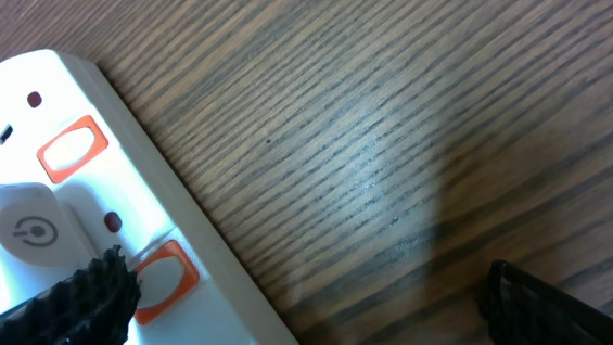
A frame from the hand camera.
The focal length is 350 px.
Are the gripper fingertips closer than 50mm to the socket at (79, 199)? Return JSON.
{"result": false}
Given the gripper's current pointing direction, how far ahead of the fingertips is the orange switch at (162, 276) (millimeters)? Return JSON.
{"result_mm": 7}
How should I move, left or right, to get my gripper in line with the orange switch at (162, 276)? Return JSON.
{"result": "left"}
